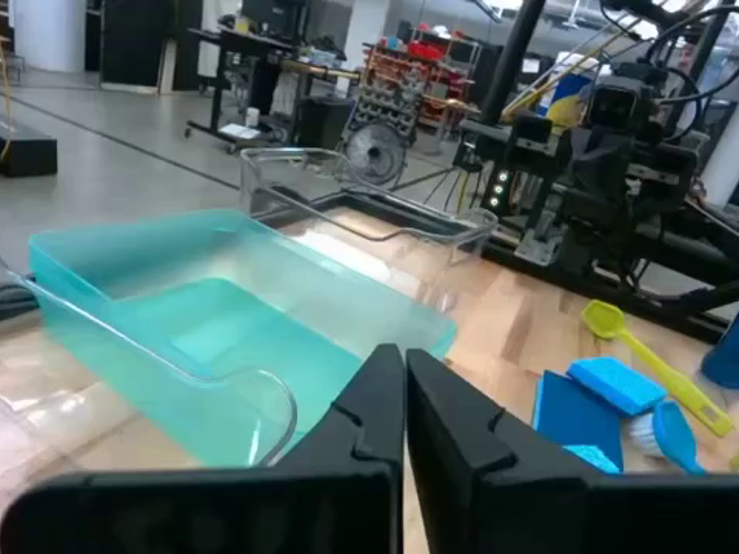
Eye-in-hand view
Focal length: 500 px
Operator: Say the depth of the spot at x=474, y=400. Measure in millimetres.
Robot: 79 millimetres.
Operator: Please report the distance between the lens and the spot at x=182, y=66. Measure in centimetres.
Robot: 431.1 centimetres.
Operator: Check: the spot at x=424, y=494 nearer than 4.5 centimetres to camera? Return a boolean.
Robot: False
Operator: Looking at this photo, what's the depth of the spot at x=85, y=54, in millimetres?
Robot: 4152 millimetres.
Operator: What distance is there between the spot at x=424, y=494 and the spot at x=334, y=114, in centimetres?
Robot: 373.0 centimetres.
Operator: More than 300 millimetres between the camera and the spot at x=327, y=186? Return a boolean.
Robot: True
